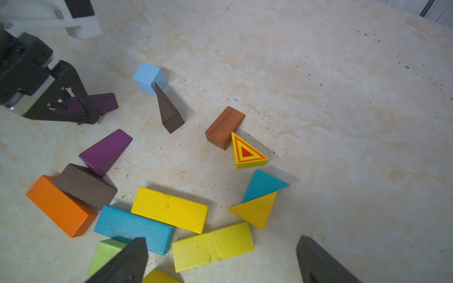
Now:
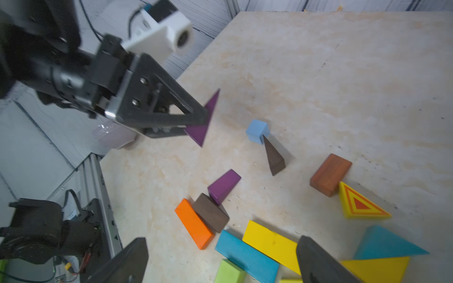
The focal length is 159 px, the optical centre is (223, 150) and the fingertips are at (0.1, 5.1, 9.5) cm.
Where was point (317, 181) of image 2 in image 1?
[211, 134]
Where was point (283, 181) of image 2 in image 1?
[182, 139]
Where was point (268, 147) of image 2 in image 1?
[161, 98]
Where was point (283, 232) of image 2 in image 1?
[179, 192]
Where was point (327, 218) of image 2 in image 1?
[221, 171]
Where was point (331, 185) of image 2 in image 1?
[223, 137]
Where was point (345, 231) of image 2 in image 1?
[235, 179]
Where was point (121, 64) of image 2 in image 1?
out of view
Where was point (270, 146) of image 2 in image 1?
[164, 97]
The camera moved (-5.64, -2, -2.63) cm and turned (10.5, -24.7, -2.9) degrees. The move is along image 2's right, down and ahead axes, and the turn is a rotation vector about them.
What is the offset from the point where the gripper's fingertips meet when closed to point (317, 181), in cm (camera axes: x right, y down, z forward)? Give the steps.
Match in image 1: (211, 134)
Lens distortion: small
Without the rotation = (211, 134) rotated by (-10.5, 24.7, 2.9) degrees = (282, 165)
Parallax in x = 282 - 317 = -35 px
Pixels from centre = 282 - 223 = 59 px
Depth = (focal length * move right - pixels from centre * move ahead) / parallax = (159 * (-5.64) - 59 * (-2.63)) / (-35) = (-896.76 - (-155.17)) / (-35) = -741.59 / (-35) = 21.2 cm
Right of the camera ~ 12.5 cm
Down from the camera ~ 3.9 cm
Offset = (right, down, depth) - fingertips = (12.5, 3.9, 21.2) - (0.1, 5.1, 9.5) = (12.4, -1.2, 11.7) cm
Is that point where the fingertips would close? no
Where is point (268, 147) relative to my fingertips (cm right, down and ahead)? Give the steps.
Match in image 1: (161, 98)
Lens distortion: small
Without the rotation = (161, 98) rotated by (-10.5, 24.7, 2.9) degrees = (235, 130)
Parallax in x = 235 - 268 = -33 px
Pixels from centre = 235 - 223 = 12 px
Depth = (focal length * move right - pixels from centre * move ahead) / parallax = (159 * (-5.64) - 12 * (-2.63)) / (-33) = (-896.76 - (-31.56)) / (-33) = -865.2 / (-33) = 26.2 cm
Right of the camera = (x - centre x) * depth / focal length = (268 - 223) * 26.2 / 159 = 7.4 cm
Down from the camera = (y - centre y) * depth / focal length = (147 - 150) * 26.2 / 159 = -0.5 cm
Offset = (right, down, depth) - fingertips = (7.4, -0.5, 26.2) - (0.1, 5.1, 9.5) = (7.3, -5.6, 16.7) cm
Is that point where the fingertips would close? no
